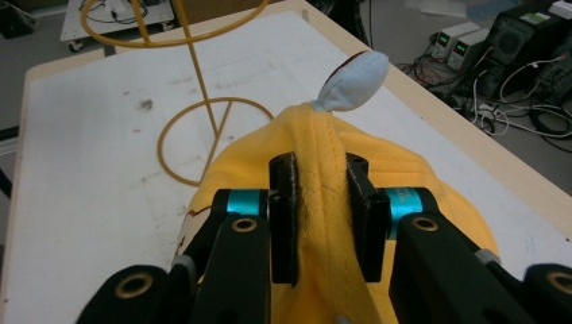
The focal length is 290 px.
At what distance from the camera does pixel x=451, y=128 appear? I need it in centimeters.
40.1
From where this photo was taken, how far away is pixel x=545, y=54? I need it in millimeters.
1270
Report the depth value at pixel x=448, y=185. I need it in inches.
12.8
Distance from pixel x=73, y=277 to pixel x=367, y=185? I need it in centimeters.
31.8
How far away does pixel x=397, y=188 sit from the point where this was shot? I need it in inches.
3.3
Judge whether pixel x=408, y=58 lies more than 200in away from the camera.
no
